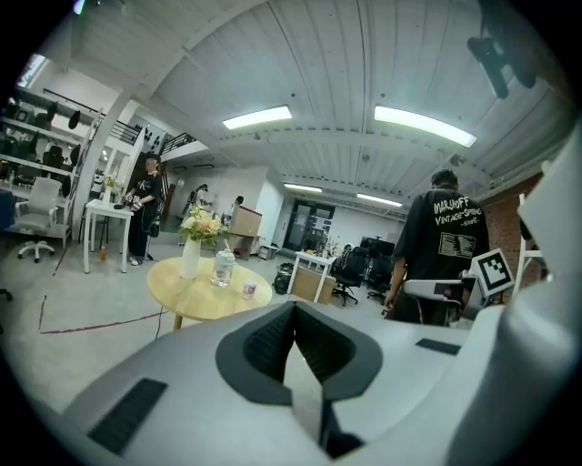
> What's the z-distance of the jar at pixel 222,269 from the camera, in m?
0.54 m.
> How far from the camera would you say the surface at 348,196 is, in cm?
423 cm.
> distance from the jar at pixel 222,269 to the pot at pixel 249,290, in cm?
15 cm.
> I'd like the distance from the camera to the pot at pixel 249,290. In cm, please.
52 cm.
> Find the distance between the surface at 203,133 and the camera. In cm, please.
245 cm.
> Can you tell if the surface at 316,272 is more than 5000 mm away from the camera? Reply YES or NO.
NO.
